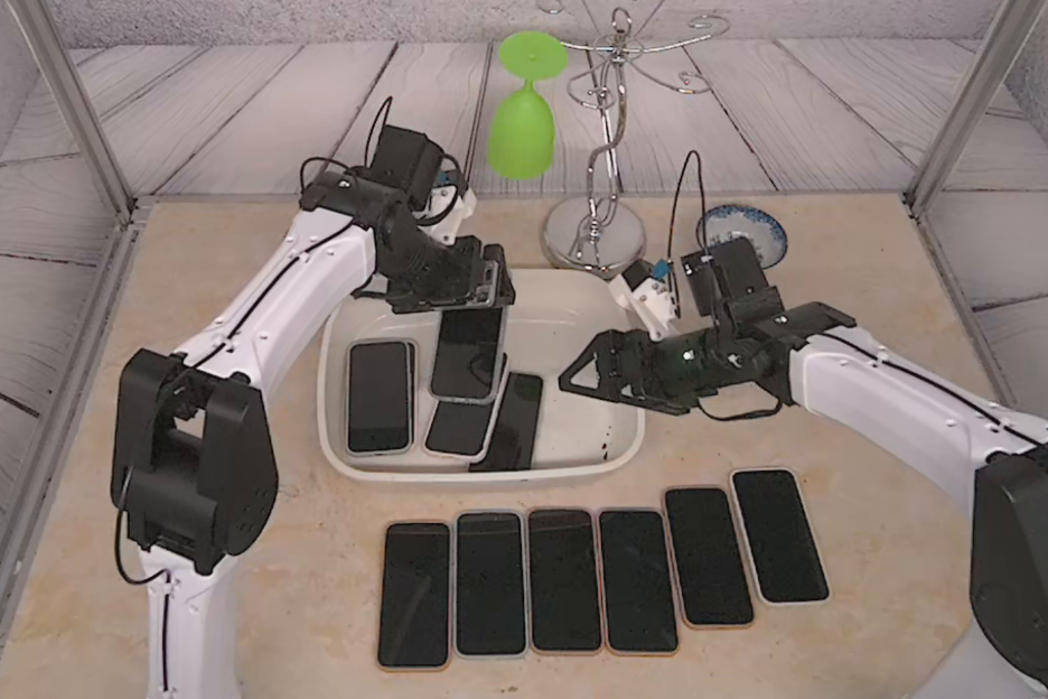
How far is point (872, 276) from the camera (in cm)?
114.3
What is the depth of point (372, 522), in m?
0.924
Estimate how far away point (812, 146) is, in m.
1.215
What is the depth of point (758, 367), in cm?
66.8
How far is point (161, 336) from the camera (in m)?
1.090
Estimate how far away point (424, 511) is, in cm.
93.4
